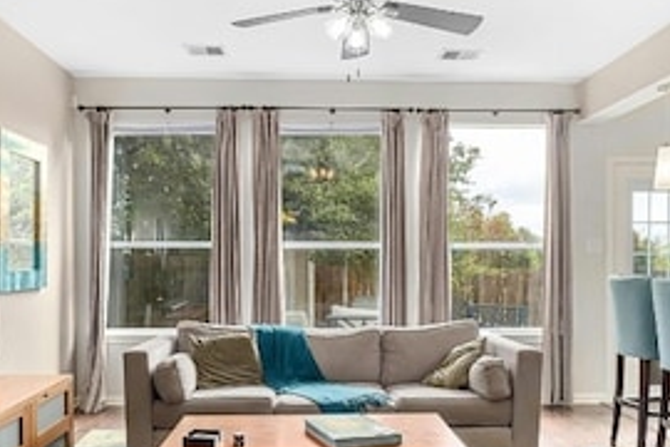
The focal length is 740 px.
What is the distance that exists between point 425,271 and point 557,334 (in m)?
1.19

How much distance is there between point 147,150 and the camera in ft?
19.9

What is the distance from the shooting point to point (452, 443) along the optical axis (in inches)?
118

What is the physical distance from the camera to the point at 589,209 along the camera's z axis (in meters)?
6.22

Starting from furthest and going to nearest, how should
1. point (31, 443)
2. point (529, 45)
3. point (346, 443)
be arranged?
point (529, 45) → point (31, 443) → point (346, 443)

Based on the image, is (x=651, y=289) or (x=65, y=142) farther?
(x=65, y=142)

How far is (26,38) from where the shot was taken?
500 cm

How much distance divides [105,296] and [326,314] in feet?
5.82

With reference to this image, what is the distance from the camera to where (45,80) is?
212 inches

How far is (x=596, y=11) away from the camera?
4517mm

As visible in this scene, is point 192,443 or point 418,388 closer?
point 192,443

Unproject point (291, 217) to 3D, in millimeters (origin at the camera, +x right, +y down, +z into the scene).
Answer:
(-358, -32, 6060)

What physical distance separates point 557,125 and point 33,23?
13.0ft

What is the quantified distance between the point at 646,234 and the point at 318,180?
109 inches

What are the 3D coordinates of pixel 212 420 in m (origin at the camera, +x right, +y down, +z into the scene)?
(-0.57, 0.92, 3.35)

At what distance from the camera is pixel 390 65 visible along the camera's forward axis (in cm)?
567

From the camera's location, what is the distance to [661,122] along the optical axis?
6.28 m

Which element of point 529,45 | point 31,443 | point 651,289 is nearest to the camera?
point 31,443

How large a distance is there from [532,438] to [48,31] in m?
3.89

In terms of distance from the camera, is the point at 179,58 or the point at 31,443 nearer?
the point at 31,443

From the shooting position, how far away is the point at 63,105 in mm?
5732

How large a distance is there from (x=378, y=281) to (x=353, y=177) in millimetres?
876

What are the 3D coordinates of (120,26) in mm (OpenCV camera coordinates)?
(-1349, -1217, 4740)
